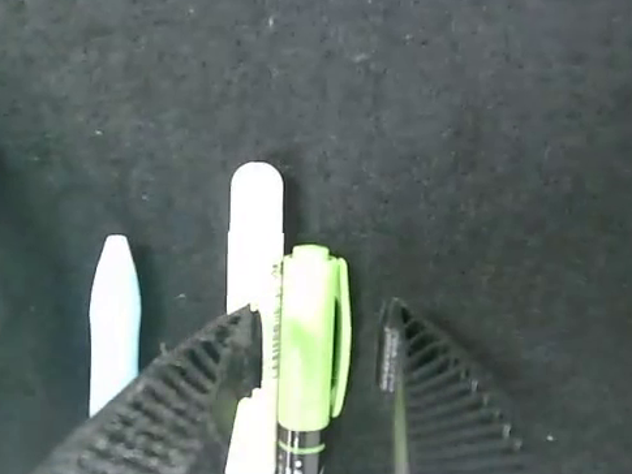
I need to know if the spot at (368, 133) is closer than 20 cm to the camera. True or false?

True

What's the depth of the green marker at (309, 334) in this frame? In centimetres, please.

13.3 cm

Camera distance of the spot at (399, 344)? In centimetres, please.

11.6 cm

